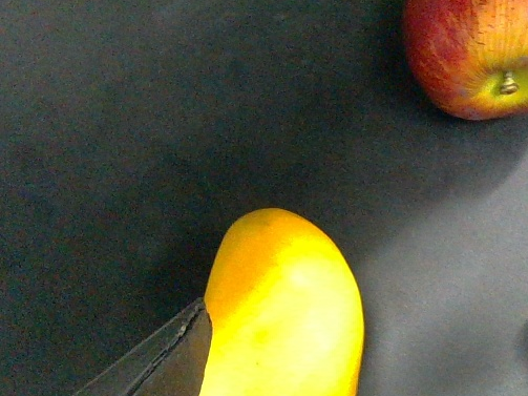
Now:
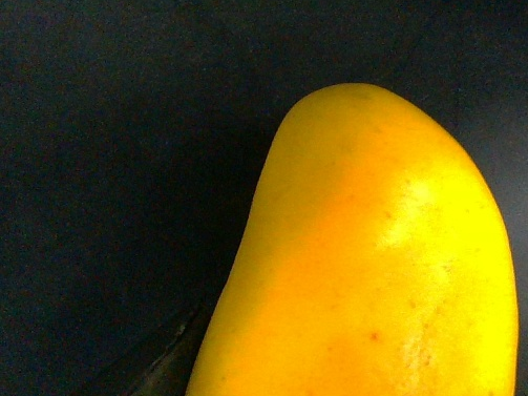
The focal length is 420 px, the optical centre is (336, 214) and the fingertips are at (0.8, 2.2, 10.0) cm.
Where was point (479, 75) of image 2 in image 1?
[358, 173]
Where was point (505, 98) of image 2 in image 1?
[378, 188]
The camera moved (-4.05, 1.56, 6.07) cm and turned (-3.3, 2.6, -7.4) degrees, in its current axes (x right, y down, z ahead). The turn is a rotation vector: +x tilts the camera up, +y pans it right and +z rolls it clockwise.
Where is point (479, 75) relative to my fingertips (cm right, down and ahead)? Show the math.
Same point in image 1: (358, 173)
Lens distortion: small
Without the rotation = (358, 173) rotated by (3.3, -2.6, 7.4) degrees = (346, 151)
Shift in x = 346 - 479 = -133 px
Pixels from centre = 346 - 336 = 10 px
Depth = (focal length * move right - pixels from centre * move ahead) / shift = (420 * (-4.05) - 10 * 6.07) / (-133) = (-1701 - 60.7) / (-133) = -1761.7 / (-133) = 13.2 cm
Right of the camera = (x - centre x) * depth / focal length = (479 - 336) * 13.2 / 420 = 4.5 cm
Down from the camera = (y - centre y) * depth / focal length = (75 - 214) * 13.2 / 420 = -4.4 cm
From the fingertips = (right, down, depth) - fingertips = (4.5, -4.4, 13.2) - (0.8, 2.2, 10.0) = (3.7, -6.6, 3.2) cm
Would the fingertips close on that exact spot? no
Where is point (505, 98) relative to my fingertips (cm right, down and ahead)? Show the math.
Same point in image 1: (378, 188)
Lens distortion: small
Without the rotation = (378, 188) rotated by (3.3, -2.6, 7.4) degrees = (364, 168)
Shift in x = 364 - 505 = -141 px
Pixels from centre = 364 - 336 = 28 px
Depth = (focal length * move right - pixels from centre * move ahead) / shift = (420 * (-4.05) - 28 * 6.07) / (-141) = (-1701 - 169.96) / (-141) = -1870.96 / (-141) = 13.3 cm
Right of the camera = (x - centre x) * depth / focal length = (505 - 336) * 13.3 / 420 = 5.4 cm
Down from the camera = (y - centre y) * depth / focal length = (98 - 214) * 13.3 / 420 = -3.7 cm
From the fingertips = (right, down, depth) - fingertips = (5.4, -3.7, 13.3) - (0.8, 2.2, 10.0) = (4.6, -5.9, 3.3) cm
Would the fingertips close on that exact spot? no
